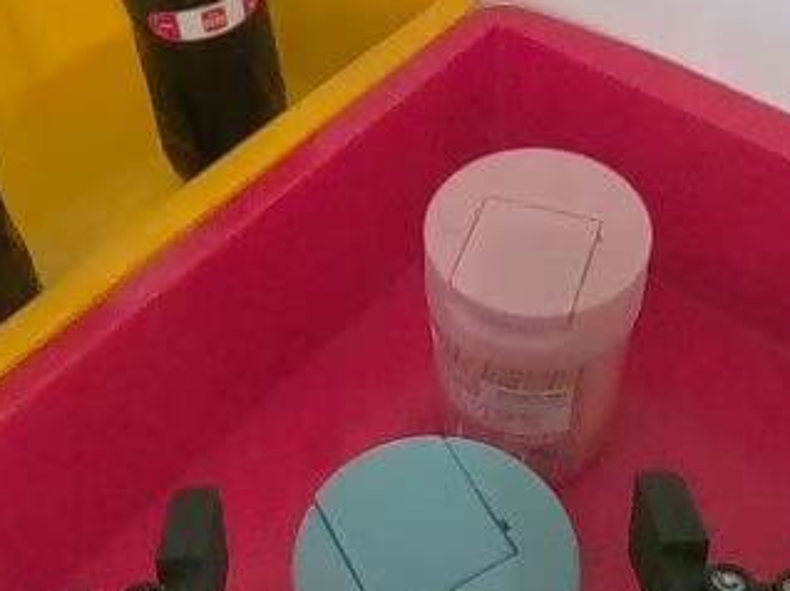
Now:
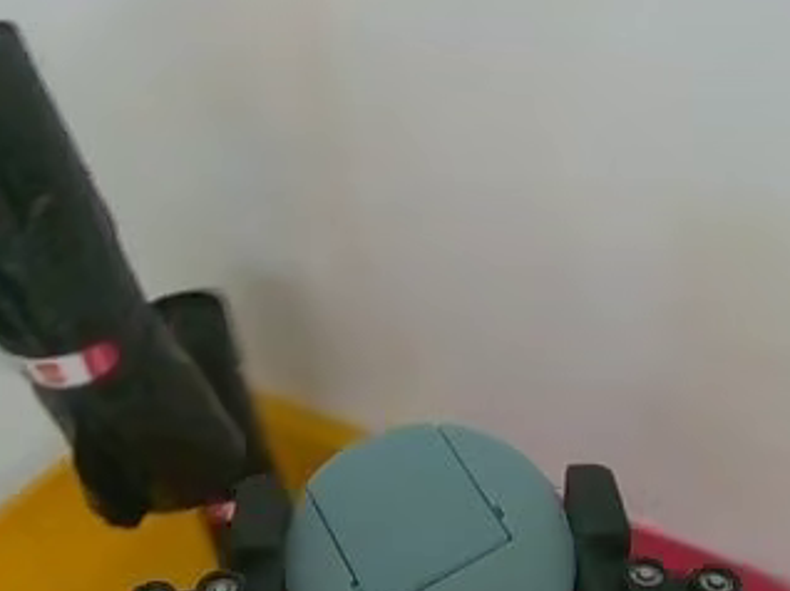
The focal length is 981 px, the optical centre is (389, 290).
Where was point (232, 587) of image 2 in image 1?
on the gripper
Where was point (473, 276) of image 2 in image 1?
out of view
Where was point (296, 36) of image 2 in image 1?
out of view
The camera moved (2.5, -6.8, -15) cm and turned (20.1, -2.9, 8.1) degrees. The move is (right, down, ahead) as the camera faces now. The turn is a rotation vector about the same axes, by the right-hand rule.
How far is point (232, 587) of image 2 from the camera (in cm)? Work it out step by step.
In image 1: it moves with the camera, so can't triangulate
Depth by eye ≈ 14.5 cm
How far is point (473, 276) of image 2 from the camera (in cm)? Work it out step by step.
In image 1: out of view, so can't triangulate
Depth by eye ≈ 38.0 cm
